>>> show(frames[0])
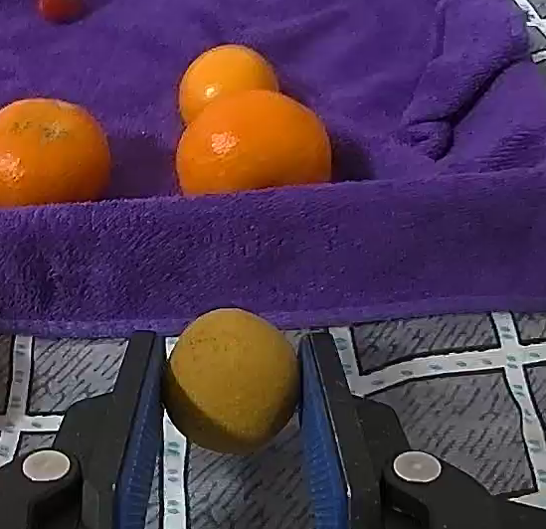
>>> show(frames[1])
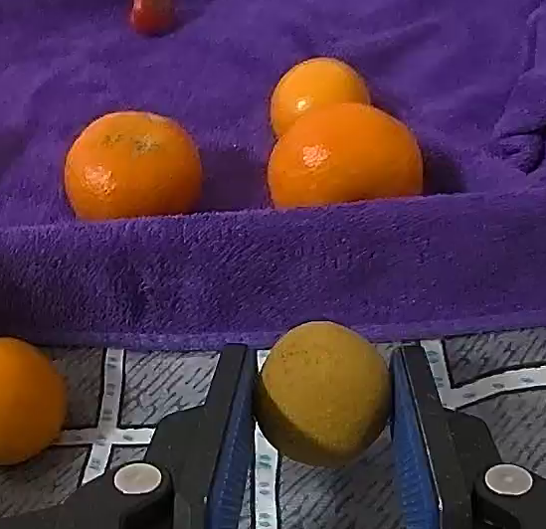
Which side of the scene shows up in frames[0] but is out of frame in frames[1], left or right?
right

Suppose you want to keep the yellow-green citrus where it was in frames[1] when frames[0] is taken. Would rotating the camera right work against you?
yes

